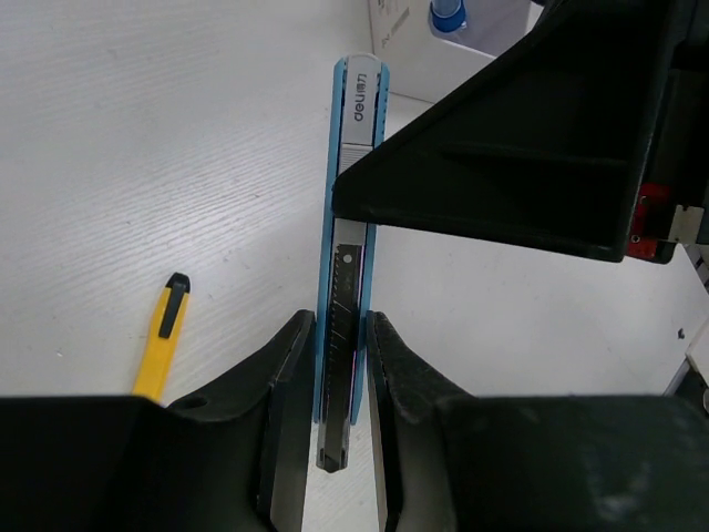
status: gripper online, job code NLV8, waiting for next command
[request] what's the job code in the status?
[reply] NLV8
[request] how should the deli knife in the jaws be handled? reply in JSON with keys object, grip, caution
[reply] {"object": "deli utility knife", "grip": "hold firmly by the body", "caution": "keep the blade end away from people and retract the blade before handing it over"}
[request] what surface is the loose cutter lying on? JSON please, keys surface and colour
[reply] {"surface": "flat tabletop", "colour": "white"}
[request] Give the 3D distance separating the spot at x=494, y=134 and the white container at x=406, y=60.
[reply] Approximately 248 millimetres
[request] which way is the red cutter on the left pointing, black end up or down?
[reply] The cutter on the left is yellow, not red, and its black end points up.
